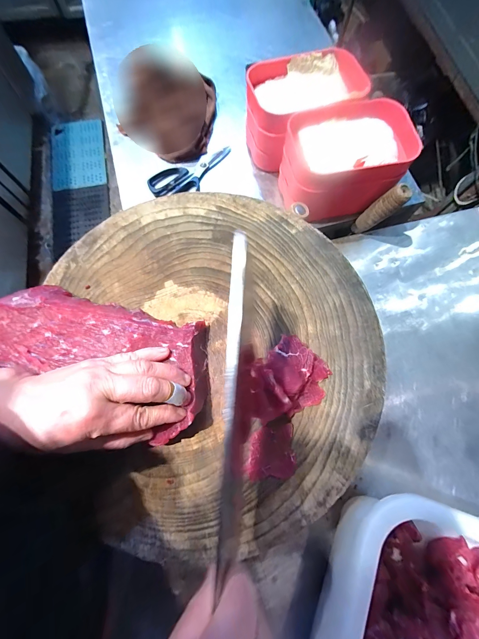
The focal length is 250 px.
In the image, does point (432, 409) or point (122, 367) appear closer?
point (122, 367)

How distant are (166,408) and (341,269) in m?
0.257

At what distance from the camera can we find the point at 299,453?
268 millimetres

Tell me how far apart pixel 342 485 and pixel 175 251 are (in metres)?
0.320

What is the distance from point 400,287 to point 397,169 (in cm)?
18.0

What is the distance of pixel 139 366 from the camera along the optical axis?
222 millimetres

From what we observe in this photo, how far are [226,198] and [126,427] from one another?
28.8 centimetres

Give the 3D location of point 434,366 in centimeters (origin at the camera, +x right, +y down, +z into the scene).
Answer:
(30.9, 7.5, 40.4)

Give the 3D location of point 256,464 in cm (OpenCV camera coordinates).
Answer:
(1.8, 14.8, 26.1)

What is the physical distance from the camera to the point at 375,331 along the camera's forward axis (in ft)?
0.990

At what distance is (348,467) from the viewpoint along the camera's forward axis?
26.5cm

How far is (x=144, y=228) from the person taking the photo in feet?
1.061

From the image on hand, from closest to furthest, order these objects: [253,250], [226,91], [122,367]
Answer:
[122,367] < [253,250] < [226,91]

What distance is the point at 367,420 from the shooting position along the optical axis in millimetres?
275

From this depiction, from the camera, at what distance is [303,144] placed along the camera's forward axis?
41.1 cm

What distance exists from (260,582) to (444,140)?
161.9 cm

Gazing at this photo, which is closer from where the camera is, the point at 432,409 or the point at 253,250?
the point at 253,250

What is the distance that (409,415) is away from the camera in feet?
1.257

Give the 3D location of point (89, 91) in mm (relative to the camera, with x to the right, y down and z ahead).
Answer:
(-892, -1359, 1515)

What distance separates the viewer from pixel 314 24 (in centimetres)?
62.4

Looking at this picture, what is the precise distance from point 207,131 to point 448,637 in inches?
30.73

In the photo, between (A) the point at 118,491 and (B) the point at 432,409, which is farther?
(B) the point at 432,409

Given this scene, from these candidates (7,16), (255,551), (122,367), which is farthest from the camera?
(7,16)
